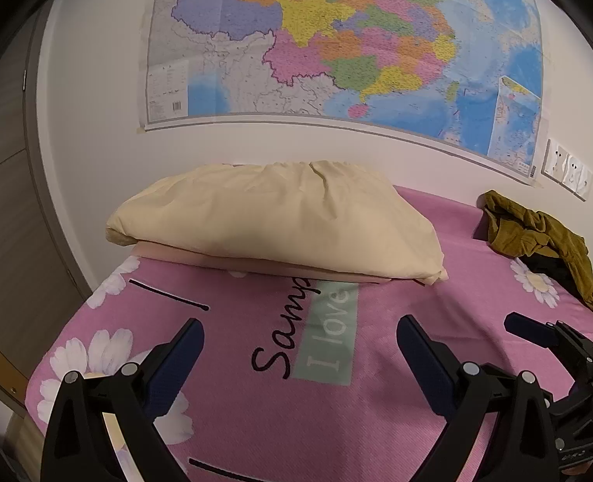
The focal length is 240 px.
Operator: what depth is pixel (430, 414) at
Report lengths in centimeters. A rough figure will do.
Robot: 13 cm.
Operator: Is it pixel (131, 120) or the map located at (337, 54) that's closer to the camera?
Robot: The map located at (337, 54).
Operator: How much distance lies between pixel (331, 305) and pixel (471, 327), point to point (centimeters)? A rough figure will do.
Robot: 16 cm.
Operator: Locate a cream pillow and estimate the distance from the camera (centimeters).
Robot: (275, 225), 25 cm
